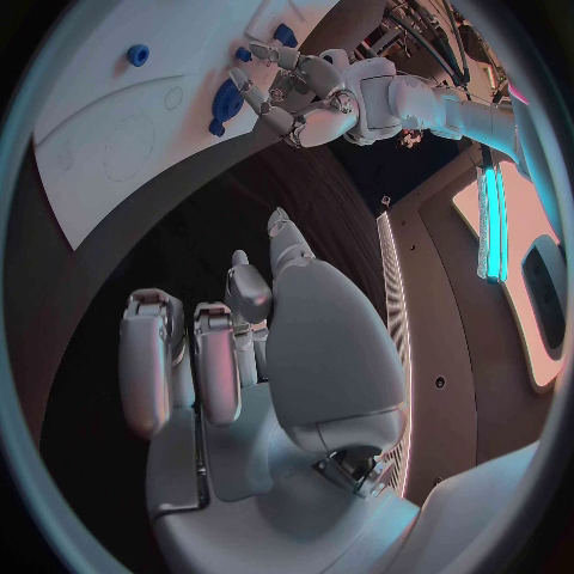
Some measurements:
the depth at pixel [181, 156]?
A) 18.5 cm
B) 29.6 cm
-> A
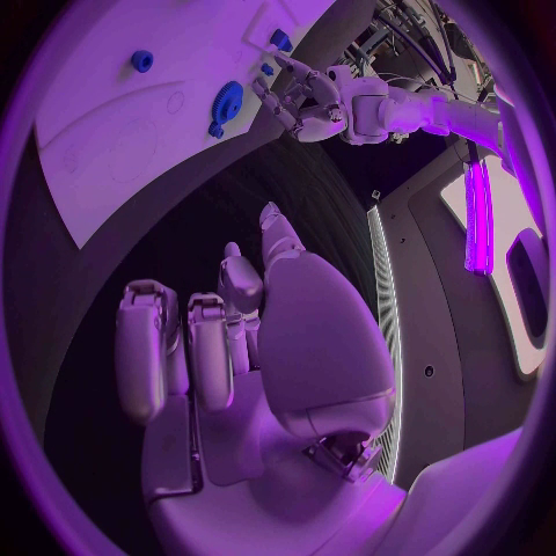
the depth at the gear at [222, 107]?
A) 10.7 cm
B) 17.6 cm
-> B
